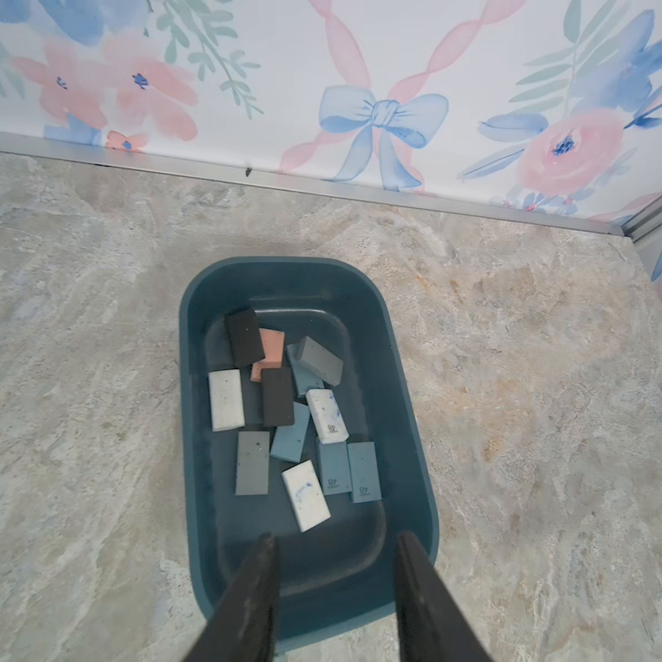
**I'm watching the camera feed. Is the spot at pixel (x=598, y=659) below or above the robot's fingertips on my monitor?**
Below.

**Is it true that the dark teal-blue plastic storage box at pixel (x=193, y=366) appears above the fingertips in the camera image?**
Yes.

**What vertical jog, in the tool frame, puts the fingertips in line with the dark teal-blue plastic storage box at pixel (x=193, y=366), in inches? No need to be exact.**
Down: 2 inches.

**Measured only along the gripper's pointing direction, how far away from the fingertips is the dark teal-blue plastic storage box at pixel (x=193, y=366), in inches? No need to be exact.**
Roughly 7 inches.

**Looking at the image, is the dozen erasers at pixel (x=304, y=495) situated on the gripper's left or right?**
Left.

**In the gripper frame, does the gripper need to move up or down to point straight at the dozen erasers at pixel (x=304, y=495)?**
Down.

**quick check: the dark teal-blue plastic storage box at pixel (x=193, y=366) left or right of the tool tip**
Left.

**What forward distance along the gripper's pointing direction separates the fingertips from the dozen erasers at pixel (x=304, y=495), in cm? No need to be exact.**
Roughly 14 centimetres.

